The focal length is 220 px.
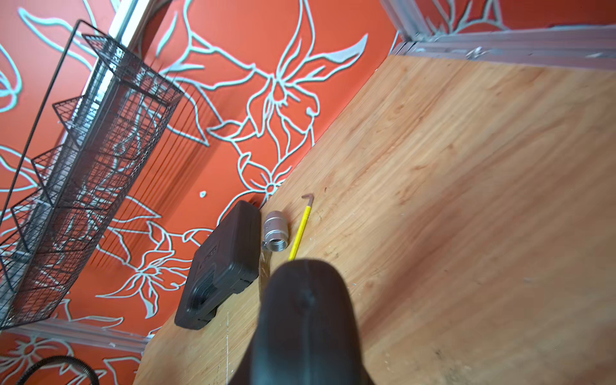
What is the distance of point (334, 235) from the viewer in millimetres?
321

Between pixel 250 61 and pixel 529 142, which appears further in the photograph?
pixel 250 61

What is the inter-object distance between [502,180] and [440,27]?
36.9cm

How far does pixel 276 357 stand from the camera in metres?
0.06

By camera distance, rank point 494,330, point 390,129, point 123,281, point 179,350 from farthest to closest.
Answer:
1. point 123,281
2. point 179,350
3. point 390,129
4. point 494,330

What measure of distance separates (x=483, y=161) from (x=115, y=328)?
109.3 centimetres

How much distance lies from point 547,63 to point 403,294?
252 mm

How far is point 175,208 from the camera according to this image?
0.57 m

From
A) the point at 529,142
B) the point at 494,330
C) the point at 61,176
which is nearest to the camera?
the point at 494,330

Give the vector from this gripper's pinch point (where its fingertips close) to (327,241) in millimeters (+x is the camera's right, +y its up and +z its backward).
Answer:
(38, -24, -231)

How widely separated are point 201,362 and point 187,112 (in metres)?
0.48

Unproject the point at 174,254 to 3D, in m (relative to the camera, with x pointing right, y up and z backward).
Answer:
(-0.380, -0.187, -0.644)

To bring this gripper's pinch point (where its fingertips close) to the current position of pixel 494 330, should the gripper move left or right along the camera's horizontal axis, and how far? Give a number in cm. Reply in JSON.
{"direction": "right", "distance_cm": 13.6}

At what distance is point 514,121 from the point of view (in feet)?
0.68

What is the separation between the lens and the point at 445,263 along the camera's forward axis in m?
0.20

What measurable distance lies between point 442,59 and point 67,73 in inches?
25.32

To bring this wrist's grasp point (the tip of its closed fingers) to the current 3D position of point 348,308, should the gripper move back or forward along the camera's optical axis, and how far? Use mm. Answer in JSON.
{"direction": "back", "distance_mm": 21}

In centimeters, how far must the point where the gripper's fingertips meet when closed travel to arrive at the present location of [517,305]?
16.2

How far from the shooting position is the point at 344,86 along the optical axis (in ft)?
1.65

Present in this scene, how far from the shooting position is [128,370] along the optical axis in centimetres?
72.7

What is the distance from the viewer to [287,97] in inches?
19.37

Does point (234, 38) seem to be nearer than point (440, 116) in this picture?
No

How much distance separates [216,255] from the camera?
1.514 feet

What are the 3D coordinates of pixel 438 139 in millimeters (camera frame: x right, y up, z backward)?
(166, 55, -262)

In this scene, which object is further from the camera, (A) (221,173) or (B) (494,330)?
(A) (221,173)

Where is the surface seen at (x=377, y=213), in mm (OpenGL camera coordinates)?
(98, -31, -279)

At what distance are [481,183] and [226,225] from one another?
0.47 metres
